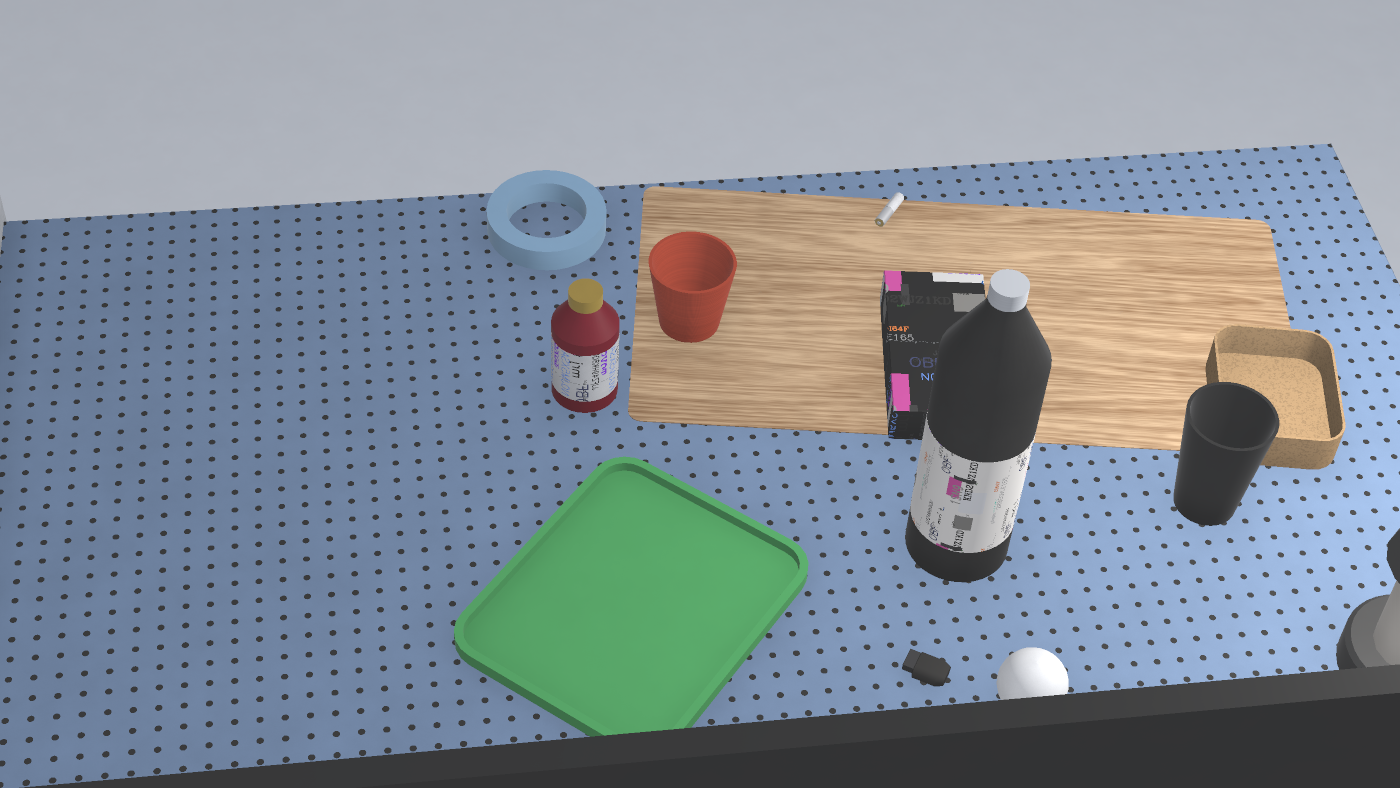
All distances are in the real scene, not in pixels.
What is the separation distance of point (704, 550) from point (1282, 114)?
6.607ft

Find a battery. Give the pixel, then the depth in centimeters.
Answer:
(889,209), 218.3 centimeters

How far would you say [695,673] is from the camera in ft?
5.953

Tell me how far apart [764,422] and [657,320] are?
0.511ft

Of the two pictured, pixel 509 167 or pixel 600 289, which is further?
pixel 509 167

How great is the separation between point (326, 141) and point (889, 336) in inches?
64.35

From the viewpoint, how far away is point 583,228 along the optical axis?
2126 millimetres

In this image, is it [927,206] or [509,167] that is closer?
[927,206]

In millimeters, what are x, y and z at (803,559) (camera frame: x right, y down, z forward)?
(87, 139, 1885)

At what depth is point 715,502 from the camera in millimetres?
1923

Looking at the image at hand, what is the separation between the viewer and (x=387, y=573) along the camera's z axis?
1.872 m

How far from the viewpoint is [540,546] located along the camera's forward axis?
6.215 feet

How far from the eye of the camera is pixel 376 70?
3.563 meters

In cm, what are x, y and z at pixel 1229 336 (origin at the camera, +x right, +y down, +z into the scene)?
(48.6, -5.3, 206.7)

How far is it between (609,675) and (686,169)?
68.02 inches

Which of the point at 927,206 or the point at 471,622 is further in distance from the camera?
the point at 927,206

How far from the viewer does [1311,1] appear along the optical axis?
379.5 cm

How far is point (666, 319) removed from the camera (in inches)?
80.65
